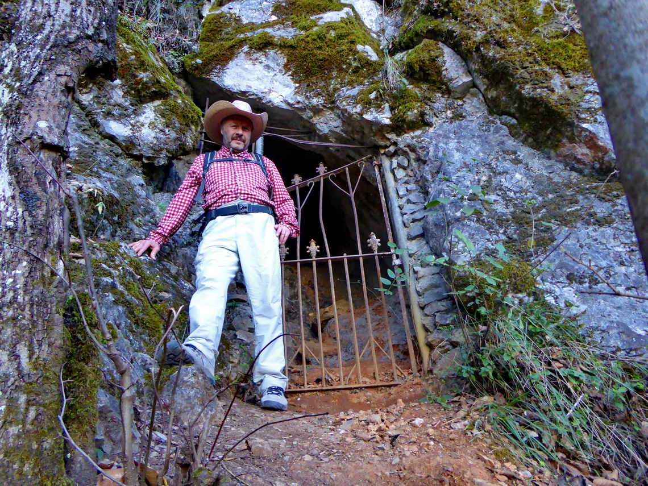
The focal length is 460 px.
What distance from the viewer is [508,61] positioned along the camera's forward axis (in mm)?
3984

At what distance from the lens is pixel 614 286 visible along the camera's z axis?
2.91 m

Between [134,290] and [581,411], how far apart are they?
8.64 ft

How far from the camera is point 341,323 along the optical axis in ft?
15.1

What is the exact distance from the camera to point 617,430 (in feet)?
7.47

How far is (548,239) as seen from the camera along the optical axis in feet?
10.6

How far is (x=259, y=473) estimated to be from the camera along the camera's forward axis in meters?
1.88

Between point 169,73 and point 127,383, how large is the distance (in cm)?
427

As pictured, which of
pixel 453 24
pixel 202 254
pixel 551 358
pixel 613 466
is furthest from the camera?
pixel 453 24

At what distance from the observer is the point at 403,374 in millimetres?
3434

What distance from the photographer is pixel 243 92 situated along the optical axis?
4785 mm

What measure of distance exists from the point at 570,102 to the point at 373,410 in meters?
2.82

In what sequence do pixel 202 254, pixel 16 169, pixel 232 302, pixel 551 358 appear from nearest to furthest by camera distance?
pixel 16 169 < pixel 551 358 < pixel 202 254 < pixel 232 302

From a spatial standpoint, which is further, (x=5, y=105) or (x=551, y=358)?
(x=551, y=358)

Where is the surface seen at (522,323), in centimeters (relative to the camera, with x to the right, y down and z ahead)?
(116, 47, 272)

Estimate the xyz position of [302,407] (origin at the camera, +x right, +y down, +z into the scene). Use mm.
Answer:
(-146, 1132, 3188)

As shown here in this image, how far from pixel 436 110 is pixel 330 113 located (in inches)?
39.8

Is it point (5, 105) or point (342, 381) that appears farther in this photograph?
point (342, 381)

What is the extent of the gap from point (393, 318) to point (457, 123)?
1.85 meters

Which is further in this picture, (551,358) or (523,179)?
(523,179)

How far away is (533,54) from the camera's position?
398cm

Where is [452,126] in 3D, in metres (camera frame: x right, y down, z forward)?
(1.14, -1.04, 4.12)

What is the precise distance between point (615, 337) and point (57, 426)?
280cm
